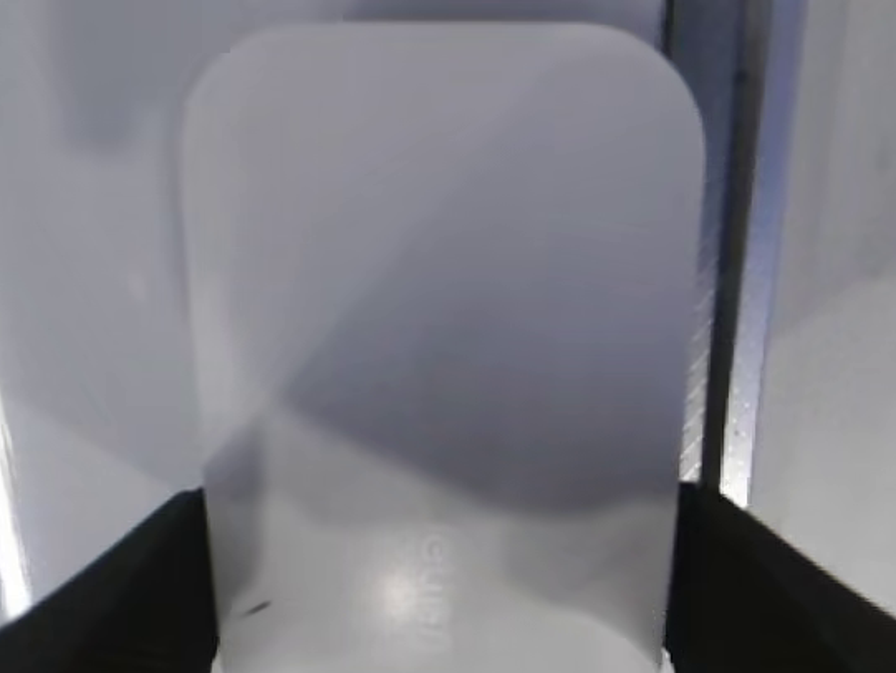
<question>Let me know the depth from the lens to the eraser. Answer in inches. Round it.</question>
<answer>As far as I can tell, the eraser is 4 inches from the camera.</answer>
